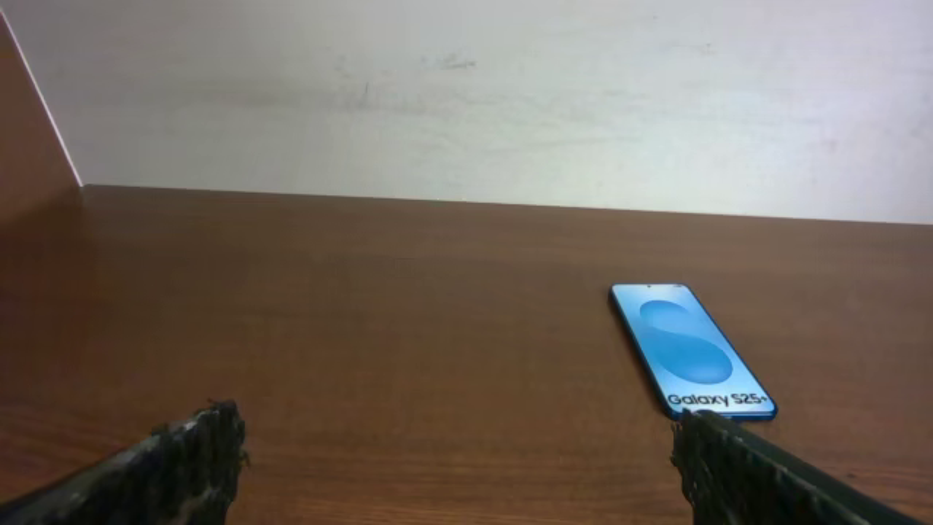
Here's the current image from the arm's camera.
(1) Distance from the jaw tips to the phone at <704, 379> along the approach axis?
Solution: The axial distance from the jaws to the phone at <704, 379> is 19.7 cm.
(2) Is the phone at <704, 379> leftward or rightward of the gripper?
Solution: To bring the tool in line with the phone at <704, 379>, nudge it right.
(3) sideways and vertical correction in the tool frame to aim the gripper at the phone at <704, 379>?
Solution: The sideways and vertical offset from the gripper's axis to the phone at <704, 379> is 17.1 cm right and 15.2 cm down.
